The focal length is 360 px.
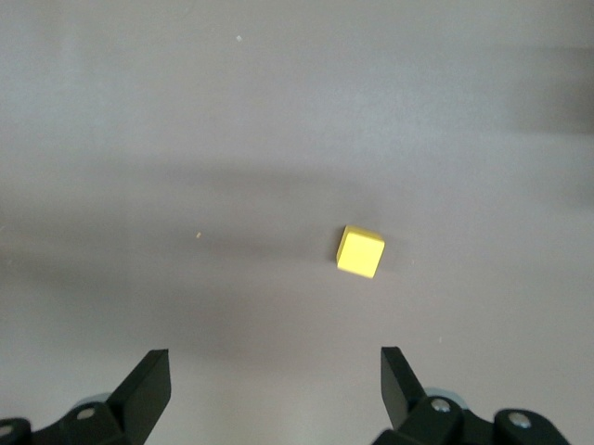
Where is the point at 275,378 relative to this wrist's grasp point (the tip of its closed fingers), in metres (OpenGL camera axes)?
(-0.028, -0.188, -0.408)

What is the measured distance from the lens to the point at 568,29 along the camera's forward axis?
0.430 metres

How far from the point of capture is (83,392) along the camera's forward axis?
612 millimetres

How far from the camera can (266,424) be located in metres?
0.593

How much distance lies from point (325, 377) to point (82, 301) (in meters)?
0.407

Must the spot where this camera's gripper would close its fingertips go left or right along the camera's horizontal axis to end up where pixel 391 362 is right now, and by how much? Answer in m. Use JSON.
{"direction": "right", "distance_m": 0.046}

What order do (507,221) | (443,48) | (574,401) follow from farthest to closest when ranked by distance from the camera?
(574,401) → (507,221) → (443,48)

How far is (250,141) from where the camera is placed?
0.493 metres

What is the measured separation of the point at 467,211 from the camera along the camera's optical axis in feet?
1.601

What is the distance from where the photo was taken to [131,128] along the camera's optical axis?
1.651 feet

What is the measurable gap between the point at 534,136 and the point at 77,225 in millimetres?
657

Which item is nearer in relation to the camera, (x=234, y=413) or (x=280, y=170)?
(x=280, y=170)

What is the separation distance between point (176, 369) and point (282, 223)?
0.304 m

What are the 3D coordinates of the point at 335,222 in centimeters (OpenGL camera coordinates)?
(5.1, 0.1, -50.9)

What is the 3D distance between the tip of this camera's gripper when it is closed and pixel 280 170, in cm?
36.1

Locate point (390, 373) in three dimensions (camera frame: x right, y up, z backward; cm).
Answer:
(3.4, -5.6, -13.4)

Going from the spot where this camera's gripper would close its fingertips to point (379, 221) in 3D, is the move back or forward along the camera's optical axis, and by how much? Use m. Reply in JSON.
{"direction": "forward", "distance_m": 0.339}

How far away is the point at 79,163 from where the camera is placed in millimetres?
521

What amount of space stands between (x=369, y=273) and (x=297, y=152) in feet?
0.623

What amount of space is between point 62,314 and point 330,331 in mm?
436

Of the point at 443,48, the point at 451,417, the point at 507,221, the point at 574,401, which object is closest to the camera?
the point at 451,417

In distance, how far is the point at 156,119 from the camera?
0.498m

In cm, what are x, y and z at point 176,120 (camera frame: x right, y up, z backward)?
(-17.0, 14.3, -49.6)

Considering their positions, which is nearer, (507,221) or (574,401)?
(507,221)

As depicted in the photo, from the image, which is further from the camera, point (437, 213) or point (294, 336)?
point (294, 336)

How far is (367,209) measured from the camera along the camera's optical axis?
0.500 metres

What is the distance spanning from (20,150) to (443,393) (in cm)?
73.4
